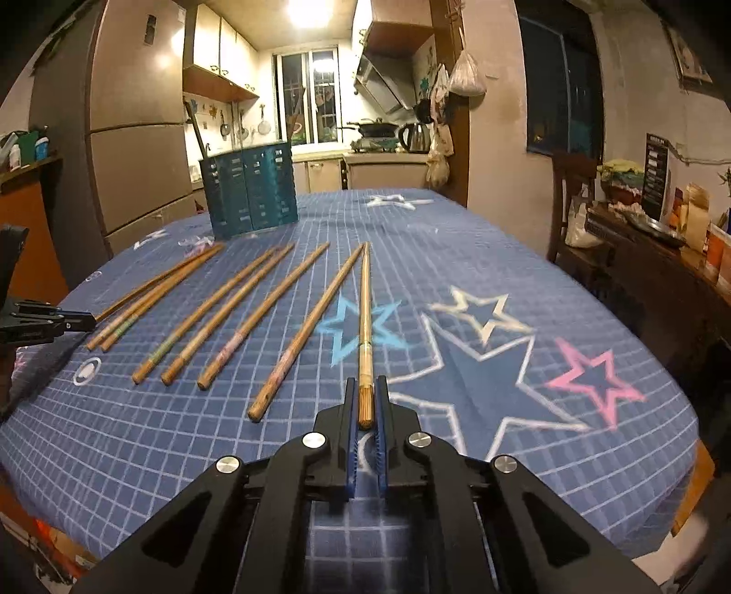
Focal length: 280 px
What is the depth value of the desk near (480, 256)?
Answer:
~0.282 meters.
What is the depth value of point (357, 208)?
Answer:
~0.497 meters.
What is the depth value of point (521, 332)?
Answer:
~0.170 meters.
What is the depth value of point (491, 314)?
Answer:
~0.190 meters.
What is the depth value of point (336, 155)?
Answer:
~2.572 meters.
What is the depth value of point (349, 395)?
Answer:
~0.112 meters.
